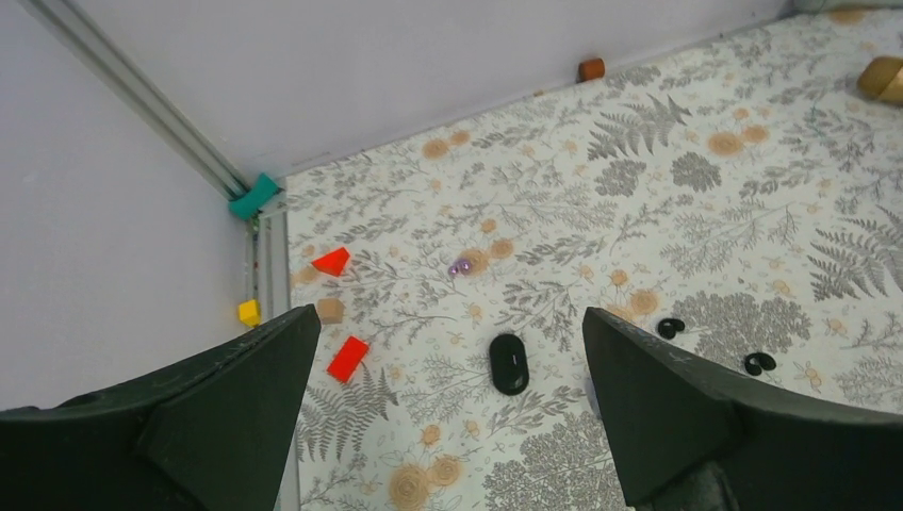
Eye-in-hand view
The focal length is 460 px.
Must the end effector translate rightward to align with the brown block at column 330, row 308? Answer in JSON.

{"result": false}

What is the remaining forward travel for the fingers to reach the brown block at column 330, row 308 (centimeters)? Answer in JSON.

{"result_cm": 23.1}

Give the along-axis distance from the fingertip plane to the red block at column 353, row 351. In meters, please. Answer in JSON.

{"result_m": 0.183}

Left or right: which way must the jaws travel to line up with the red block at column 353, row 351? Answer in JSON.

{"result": "left"}

